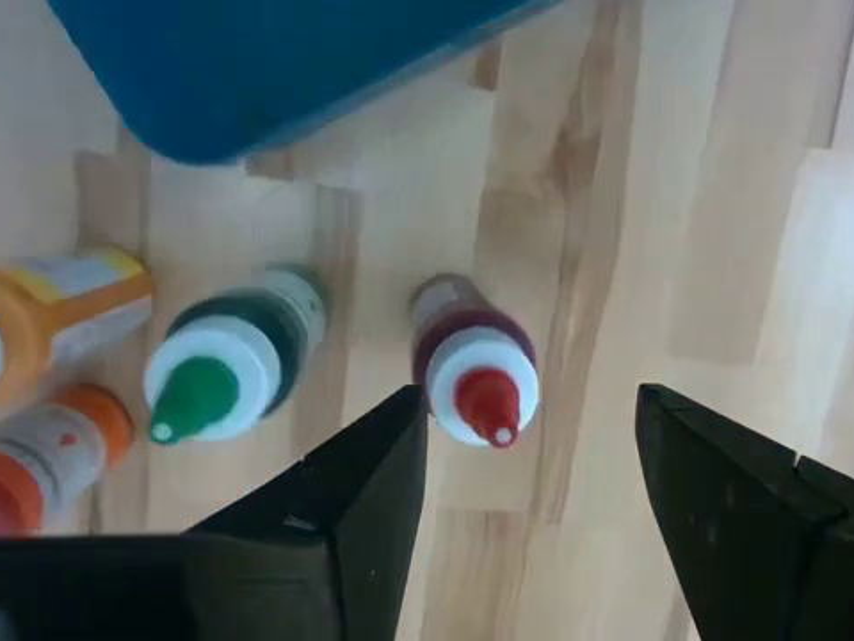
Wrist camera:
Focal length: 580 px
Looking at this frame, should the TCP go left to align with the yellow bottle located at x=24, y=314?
Yes
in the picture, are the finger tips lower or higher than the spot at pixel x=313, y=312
In the picture, the finger tips appear lower than the spot at pixel x=313, y=312.
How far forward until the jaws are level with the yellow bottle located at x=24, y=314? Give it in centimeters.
Close to 3.7 cm.
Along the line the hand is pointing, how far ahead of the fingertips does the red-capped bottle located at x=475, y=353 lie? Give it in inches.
Looks like 1.3 in.
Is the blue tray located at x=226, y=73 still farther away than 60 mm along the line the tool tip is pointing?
Yes
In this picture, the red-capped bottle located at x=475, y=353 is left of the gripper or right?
Confirmed: left.
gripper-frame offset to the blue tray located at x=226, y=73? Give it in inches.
Move the gripper 4.1 in to the left, 2.6 in up and 4.9 in forward.
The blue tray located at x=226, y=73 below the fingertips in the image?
No.
